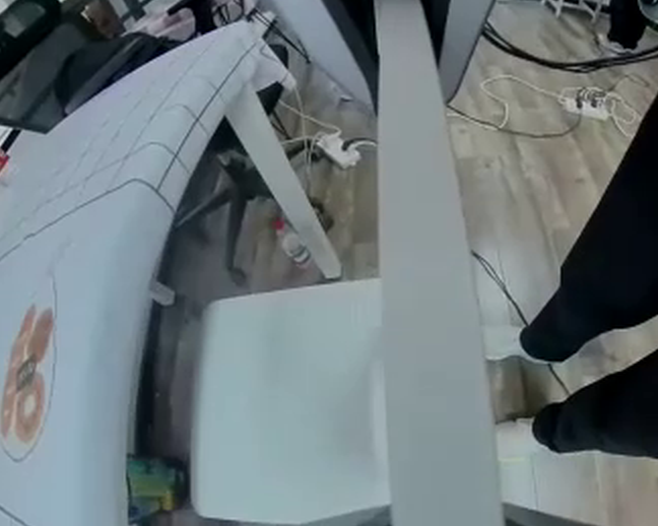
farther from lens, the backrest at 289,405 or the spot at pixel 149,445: the spot at pixel 149,445
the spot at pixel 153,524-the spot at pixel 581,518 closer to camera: the spot at pixel 581,518
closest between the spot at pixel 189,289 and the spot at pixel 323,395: the spot at pixel 323,395
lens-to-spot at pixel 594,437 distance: 31.6 centimeters
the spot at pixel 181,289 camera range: 130.2 centimeters
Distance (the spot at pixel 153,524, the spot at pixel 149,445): 28.9 centimeters
